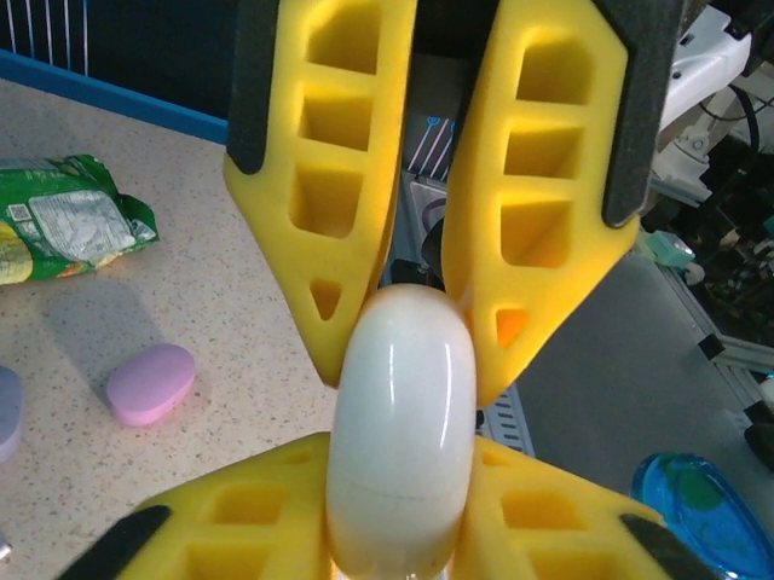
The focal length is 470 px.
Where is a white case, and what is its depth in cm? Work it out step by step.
Position in the image: (400, 388)
Edges: (333, 426), (473, 438)
Apparent span = √((473 - 333)² + (438 - 426)²) = 141 px
Physical span ≈ 1.9 cm
Depth = focal length · physical span / apparent span = 470 · 1.9 / 141 = 6.3 cm
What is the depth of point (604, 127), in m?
0.07
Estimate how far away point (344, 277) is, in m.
0.07
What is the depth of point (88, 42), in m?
0.54
